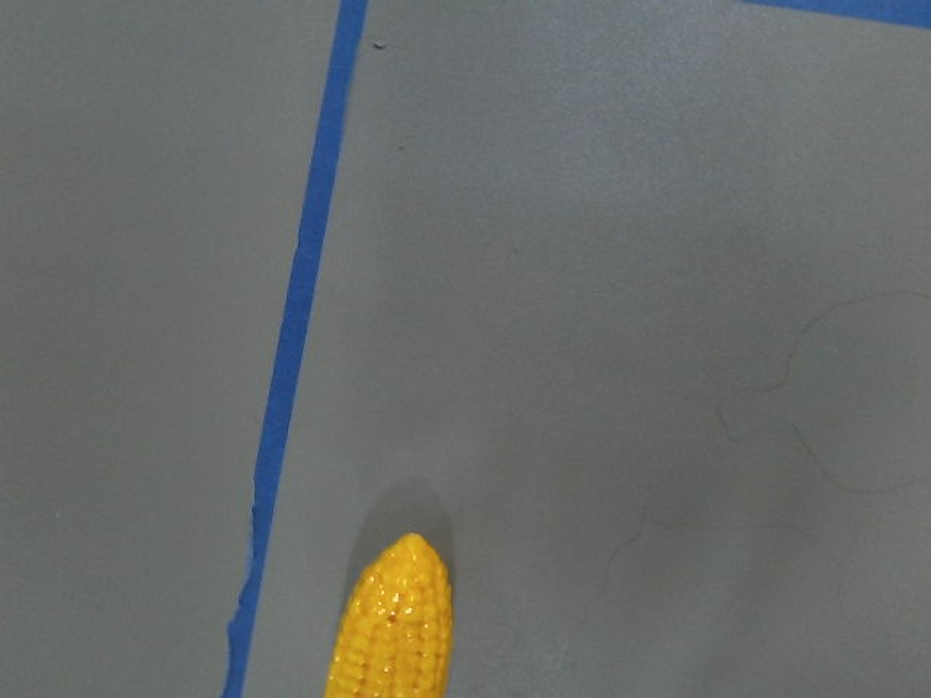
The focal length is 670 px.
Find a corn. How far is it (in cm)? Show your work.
Position in the image: (393, 647)
Endpoints: (344, 615), (451, 615)
Apparent size = 451 − 344 = 107 px
True size ≈ 3.5 cm
Depth = focal length × true size ÷ apparent size = 670 × 3.5 ÷ 107 = 21.9 cm
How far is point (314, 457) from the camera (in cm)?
25.0
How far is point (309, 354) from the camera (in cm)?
24.9
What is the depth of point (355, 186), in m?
0.245
